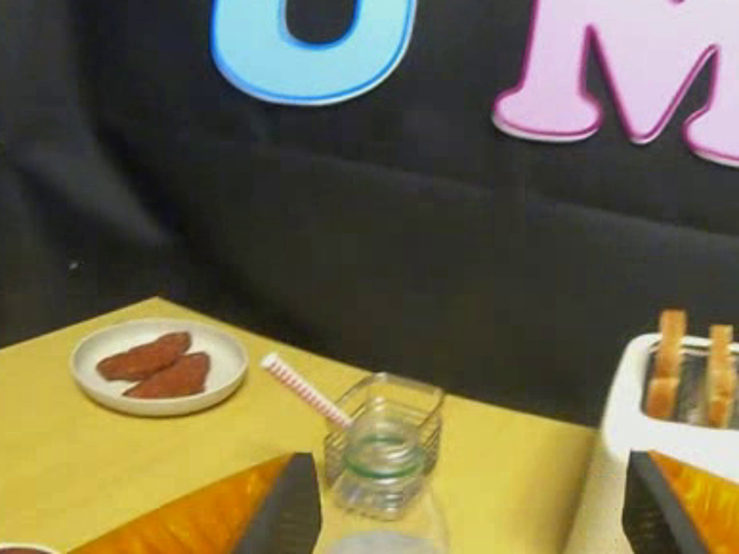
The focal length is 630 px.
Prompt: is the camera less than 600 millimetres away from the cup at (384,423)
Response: Yes.

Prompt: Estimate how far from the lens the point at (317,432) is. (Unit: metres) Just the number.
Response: 0.606

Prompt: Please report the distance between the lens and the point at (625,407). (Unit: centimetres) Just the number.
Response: 35.6

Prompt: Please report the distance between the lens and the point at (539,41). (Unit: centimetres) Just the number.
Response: 58.7

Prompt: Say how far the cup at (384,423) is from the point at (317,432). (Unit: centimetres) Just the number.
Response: 14.1

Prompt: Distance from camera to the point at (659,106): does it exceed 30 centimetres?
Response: Yes.

